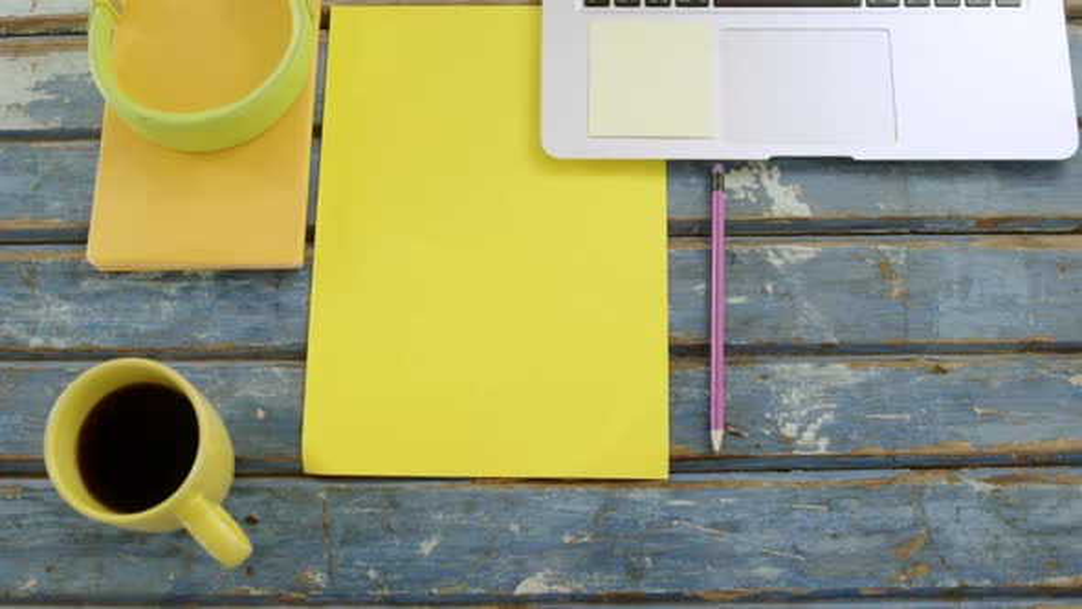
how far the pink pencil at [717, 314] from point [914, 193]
About 145 millimetres.
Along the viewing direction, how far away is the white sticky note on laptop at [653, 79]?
About 805 millimetres.
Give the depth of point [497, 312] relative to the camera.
About 785 millimetres.
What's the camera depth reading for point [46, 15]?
About 845 millimetres.
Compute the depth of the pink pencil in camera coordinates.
About 784 millimetres.
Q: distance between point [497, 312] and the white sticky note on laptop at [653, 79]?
About 172 millimetres.
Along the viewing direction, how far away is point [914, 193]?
About 806 millimetres.
